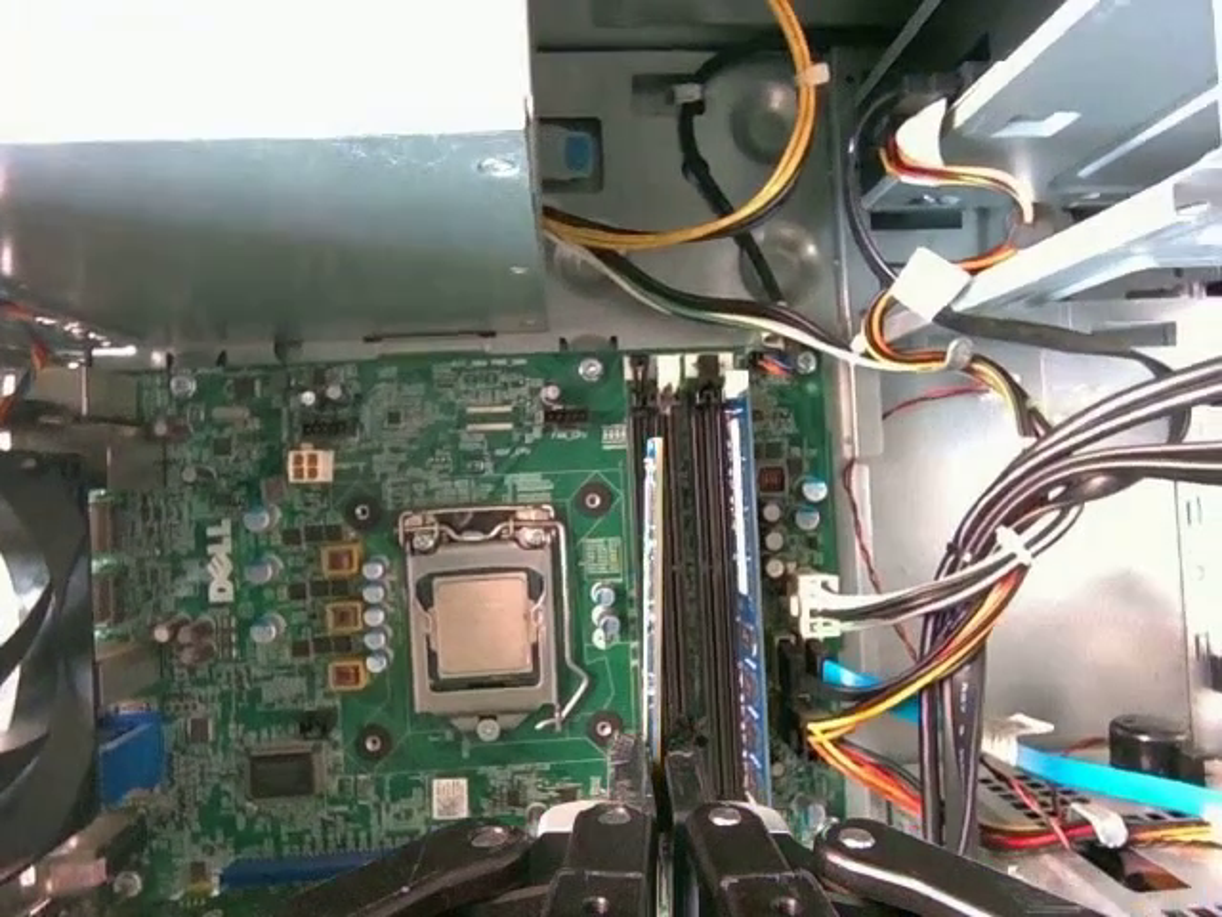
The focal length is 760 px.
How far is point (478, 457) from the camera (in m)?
0.249
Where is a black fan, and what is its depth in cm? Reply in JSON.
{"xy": [48, 717], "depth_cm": 18.3}
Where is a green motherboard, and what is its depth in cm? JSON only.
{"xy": [333, 497], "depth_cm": 24.6}
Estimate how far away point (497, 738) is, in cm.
24.7
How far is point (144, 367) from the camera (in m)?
0.249
